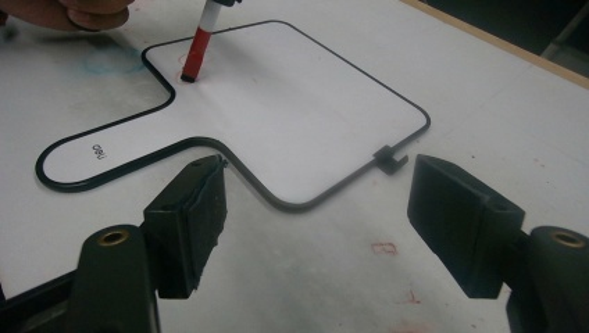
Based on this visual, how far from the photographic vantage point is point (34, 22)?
0.228m

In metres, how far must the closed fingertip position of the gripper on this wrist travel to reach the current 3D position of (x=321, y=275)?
0.060

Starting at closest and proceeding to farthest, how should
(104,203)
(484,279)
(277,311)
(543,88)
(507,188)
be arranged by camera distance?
1. (484,279)
2. (277,311)
3. (104,203)
4. (507,188)
5. (543,88)

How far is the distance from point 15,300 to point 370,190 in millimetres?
179

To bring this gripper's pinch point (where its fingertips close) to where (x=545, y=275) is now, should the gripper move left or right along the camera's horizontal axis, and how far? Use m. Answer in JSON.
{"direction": "right", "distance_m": 0.038}

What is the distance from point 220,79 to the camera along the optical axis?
0.240 m

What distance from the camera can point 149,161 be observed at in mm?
178

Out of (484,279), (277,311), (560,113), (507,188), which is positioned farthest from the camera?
(560,113)

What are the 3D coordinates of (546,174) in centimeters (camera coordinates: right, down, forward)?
(19.0, 0.6, 22.5)

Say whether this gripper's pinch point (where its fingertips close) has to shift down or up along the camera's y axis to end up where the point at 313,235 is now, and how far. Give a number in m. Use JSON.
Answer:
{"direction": "down", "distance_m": 0.031}

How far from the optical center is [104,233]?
0.221 ft

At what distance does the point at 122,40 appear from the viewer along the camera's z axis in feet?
0.872

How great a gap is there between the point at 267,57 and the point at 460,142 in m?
0.178

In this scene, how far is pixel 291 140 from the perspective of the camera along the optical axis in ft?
0.671

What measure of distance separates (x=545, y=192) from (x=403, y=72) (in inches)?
6.14

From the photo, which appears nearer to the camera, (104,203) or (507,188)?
(104,203)

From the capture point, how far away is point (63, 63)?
0.233 m

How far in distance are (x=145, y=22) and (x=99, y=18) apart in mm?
70

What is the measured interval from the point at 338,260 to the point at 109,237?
0.114 metres

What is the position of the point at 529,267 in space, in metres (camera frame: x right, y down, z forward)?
(0.048, 0.020, 0.060)

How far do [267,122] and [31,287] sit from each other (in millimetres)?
151

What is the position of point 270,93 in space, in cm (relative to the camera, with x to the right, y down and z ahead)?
(-1.9, -5.7, 23.6)

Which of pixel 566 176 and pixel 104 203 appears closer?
pixel 104 203

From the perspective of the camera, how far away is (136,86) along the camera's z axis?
0.742 ft

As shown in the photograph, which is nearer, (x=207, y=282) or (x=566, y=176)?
(x=207, y=282)

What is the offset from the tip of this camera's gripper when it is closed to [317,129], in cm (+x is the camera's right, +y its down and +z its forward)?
(0.8, -3.3, 10.3)

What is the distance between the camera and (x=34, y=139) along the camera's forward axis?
0.180m
